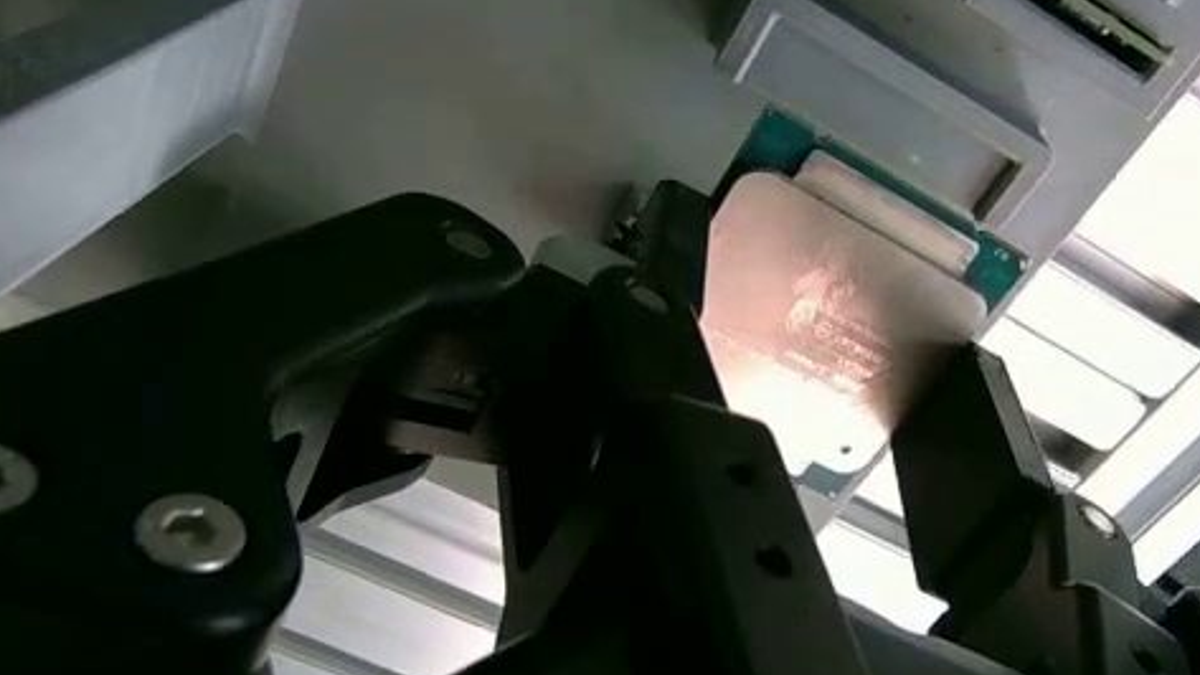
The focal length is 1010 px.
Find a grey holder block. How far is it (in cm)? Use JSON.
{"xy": [792, 52], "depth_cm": 16.2}
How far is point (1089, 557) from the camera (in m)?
0.11
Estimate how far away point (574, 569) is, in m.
0.09
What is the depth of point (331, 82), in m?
0.18
